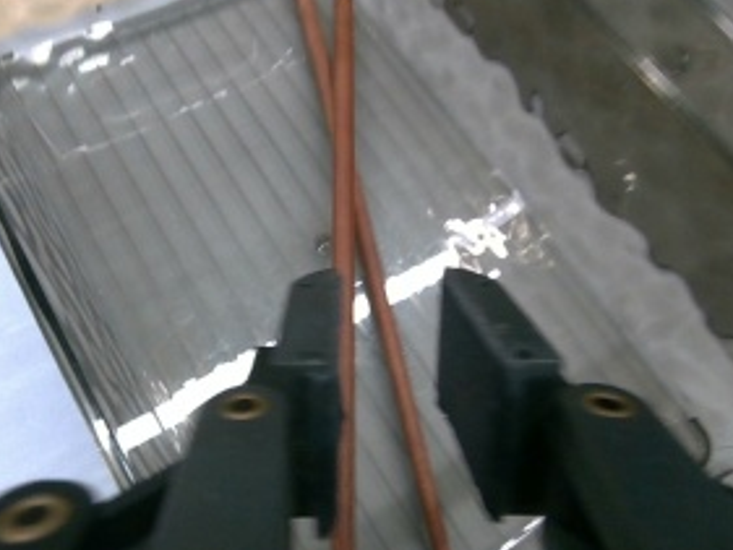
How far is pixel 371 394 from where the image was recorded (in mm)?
180

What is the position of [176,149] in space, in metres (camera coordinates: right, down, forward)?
(-0.070, -0.046, 0.204)

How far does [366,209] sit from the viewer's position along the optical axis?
0.20m

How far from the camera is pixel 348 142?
209mm

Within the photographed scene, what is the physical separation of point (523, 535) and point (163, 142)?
0.18 meters

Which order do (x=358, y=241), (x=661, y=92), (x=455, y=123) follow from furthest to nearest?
1. (x=455, y=123)
2. (x=358, y=241)
3. (x=661, y=92)

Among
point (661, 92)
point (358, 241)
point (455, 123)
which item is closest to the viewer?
point (661, 92)

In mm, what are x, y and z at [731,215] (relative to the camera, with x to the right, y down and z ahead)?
(93, -15, 147)

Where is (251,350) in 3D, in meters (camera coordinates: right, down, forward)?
(-0.037, 0.024, 0.180)

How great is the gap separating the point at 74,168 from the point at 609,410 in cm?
19.0

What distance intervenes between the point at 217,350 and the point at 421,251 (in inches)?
3.07

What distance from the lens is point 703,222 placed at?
15.4 cm

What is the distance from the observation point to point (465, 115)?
8.58 inches

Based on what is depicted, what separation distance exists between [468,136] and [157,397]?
0.484ft

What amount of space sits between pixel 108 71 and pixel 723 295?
0.22 metres

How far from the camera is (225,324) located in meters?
0.18

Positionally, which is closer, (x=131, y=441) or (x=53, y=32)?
(x=131, y=441)

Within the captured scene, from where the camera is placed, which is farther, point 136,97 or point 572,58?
point 136,97

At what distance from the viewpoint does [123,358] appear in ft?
0.56

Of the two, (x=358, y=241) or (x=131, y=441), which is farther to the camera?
(x=358, y=241)

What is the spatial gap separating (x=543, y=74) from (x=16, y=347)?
0.18 metres

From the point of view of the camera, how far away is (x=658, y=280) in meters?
0.18

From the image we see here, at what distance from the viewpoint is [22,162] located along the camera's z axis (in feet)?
0.63
